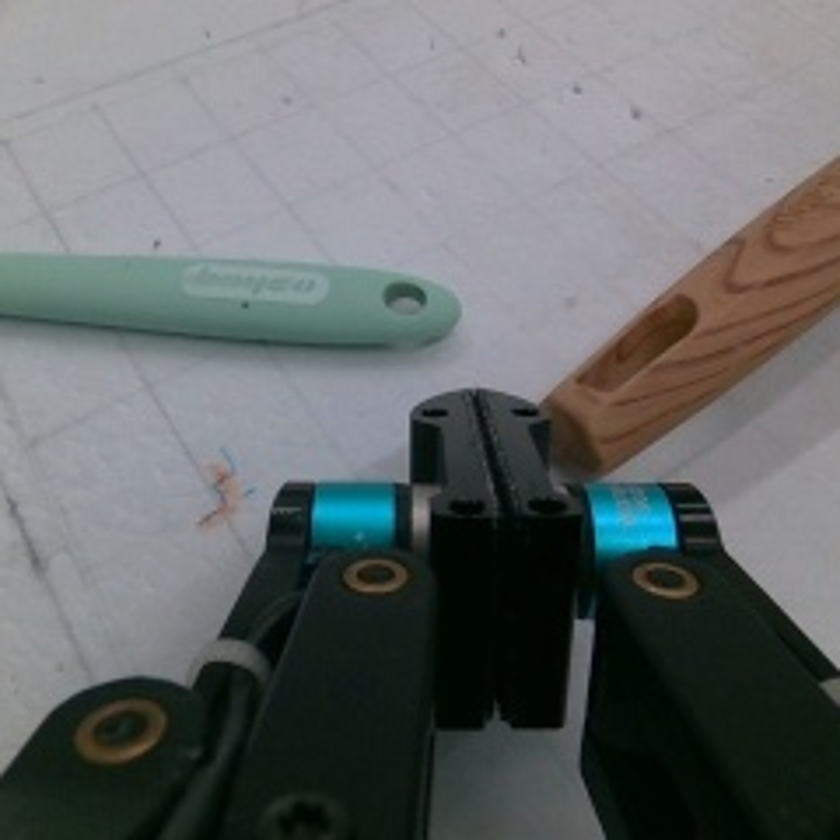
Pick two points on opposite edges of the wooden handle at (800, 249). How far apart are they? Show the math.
Physical size: about 1.8 cm
Edges: (767, 208), (839, 298)
Size in the image = sqrt((839 - 767)^2 + (298 - 208)^2) = 115 px
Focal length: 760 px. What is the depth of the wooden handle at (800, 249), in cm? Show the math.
Distance = focal length * physical size / size in the image = 760 * 1.8 / 115 = 11.9 cm
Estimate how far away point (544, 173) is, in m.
0.152
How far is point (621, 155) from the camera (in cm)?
15.5
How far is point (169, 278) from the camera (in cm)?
12.6
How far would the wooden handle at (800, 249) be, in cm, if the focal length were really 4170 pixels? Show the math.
Distance = focal length * physical size / size in the image = 4170 * 1.8 / 115 = 65.3 cm
